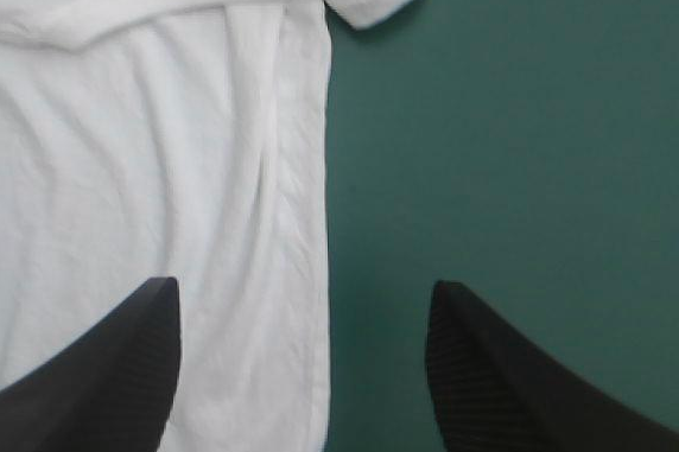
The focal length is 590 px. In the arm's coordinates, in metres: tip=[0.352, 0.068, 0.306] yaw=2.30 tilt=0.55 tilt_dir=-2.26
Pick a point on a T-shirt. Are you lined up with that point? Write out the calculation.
T-shirt: at (126, 63)
Going straight down, the gripper lands at: (332, 292)
Error right in the image: about -0.133 m
Error up in the image: about 0.141 m
Image right, in the arm's axes = (cos(yaw), sin(yaw)) = (cos(2.30), sin(2.30)) = (-0.666, 0.746)
Image up, in the arm's axes = (-sin(yaw), cos(yaw)) = (-0.746, -0.666)
Move = error right * image right + error up * image up = -0.133 * (-0.666, 0.746) + 0.141 * (-0.746, -0.666) = (-0.017, -0.193) m
Target = tip + move = (0.352, 0.068) + (-0.017, -0.193) = (0.335, -0.125) m
Distance to move = sqrt((-0.017)^2 + (-0.193)^2) = 0.194 m
Lined up (within 0.02 m)? 0.194 >= 0.02, so no
